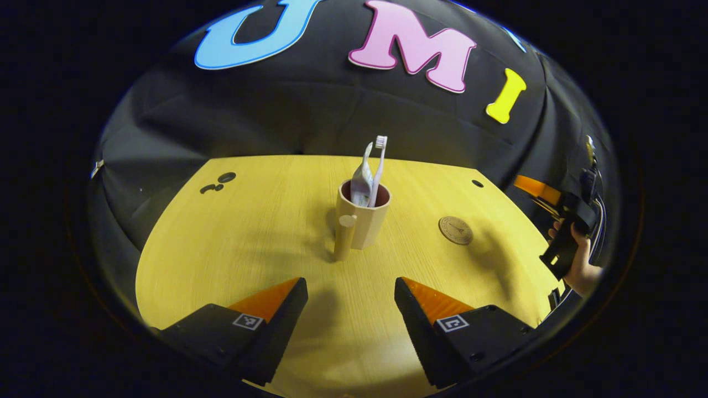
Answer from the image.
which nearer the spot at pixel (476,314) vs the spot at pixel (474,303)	The spot at pixel (476,314)
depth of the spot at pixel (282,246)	26 cm
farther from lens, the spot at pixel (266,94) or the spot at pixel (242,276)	The spot at pixel (266,94)
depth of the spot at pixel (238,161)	45 cm
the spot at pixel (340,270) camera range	25 cm
